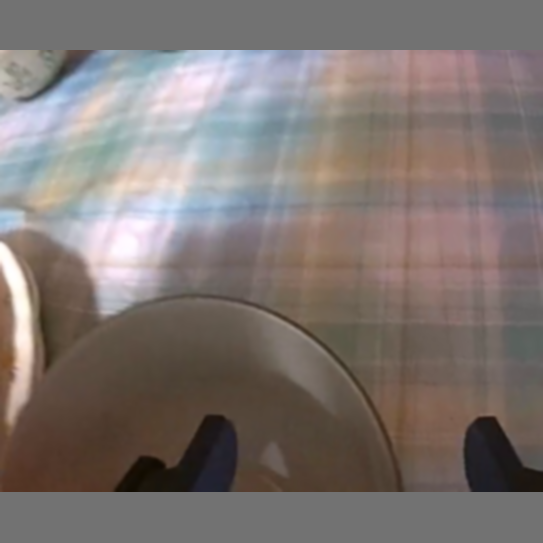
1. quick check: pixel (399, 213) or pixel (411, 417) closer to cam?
Pixel (411, 417)
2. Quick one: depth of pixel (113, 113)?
33 cm
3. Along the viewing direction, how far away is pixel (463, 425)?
17 cm
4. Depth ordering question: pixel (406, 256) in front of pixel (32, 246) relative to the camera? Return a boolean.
True
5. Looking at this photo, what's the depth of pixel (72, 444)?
14 cm
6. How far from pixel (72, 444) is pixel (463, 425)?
14 cm
